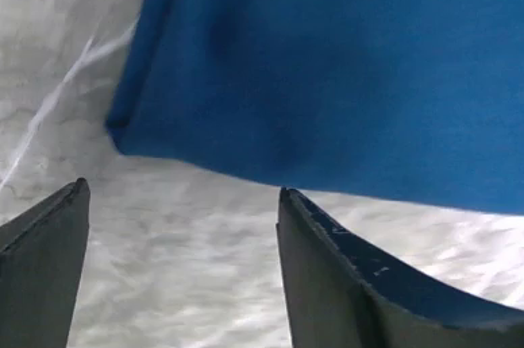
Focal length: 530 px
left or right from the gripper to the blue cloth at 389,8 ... right
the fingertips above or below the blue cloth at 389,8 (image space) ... below
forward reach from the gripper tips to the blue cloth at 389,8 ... 6.3 centimetres
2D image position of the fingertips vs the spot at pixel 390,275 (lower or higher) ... higher
